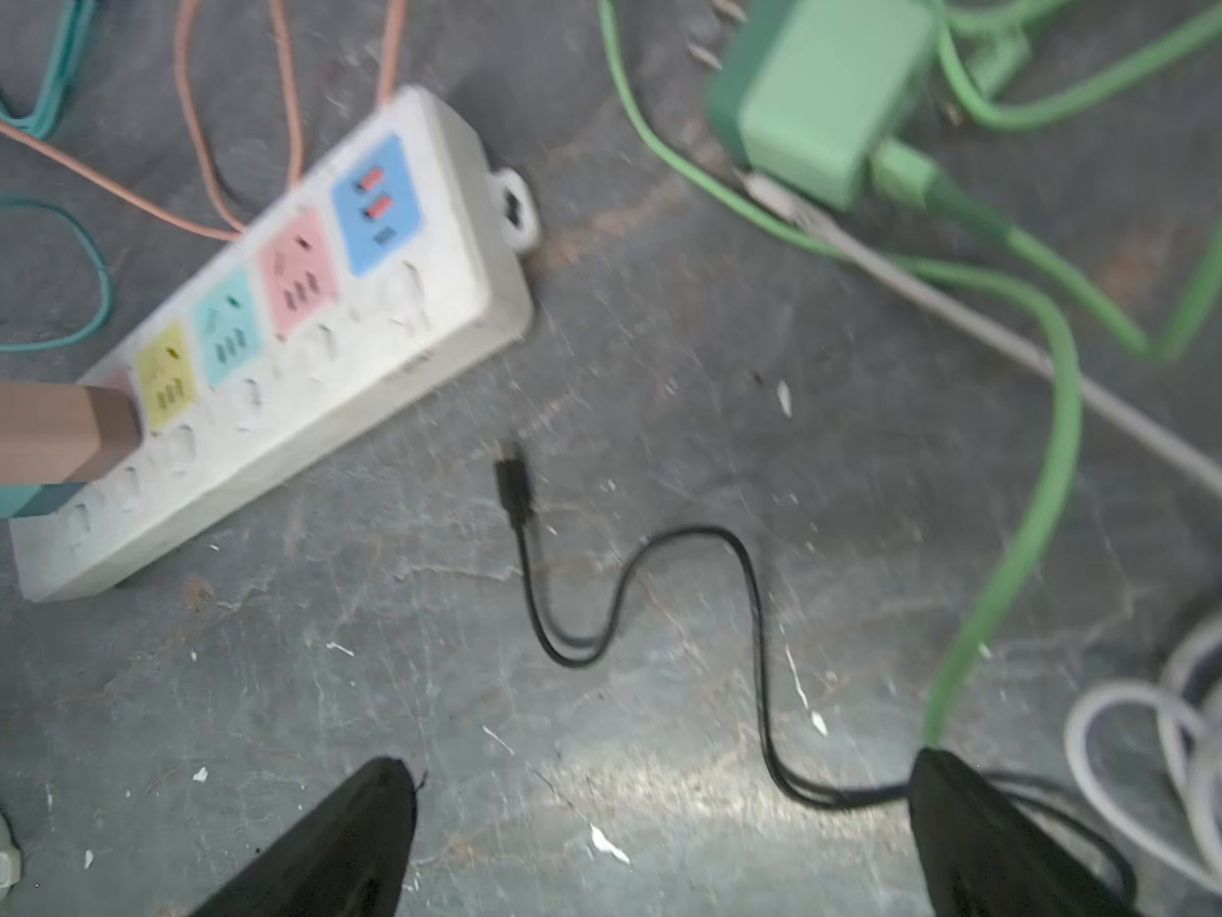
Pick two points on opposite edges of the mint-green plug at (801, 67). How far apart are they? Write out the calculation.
Real size ≈ 4.7 cm
Edge pixels: (737, 36), (901, 116)
Size in the image = √((901 - 737)² + (116 - 36)²) = 182 px
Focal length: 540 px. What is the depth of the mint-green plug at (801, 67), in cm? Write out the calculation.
Distance = focal length · real size / size in the image = 540 · 4.7 / 182 = 13.9 cm
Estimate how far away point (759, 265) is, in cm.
16.3
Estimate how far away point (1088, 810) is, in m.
0.134
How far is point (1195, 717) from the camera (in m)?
0.125
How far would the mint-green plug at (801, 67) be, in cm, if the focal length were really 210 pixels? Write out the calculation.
Distance = focal length · real size / size in the image = 210 · 4.7 / 182 = 5.4 cm
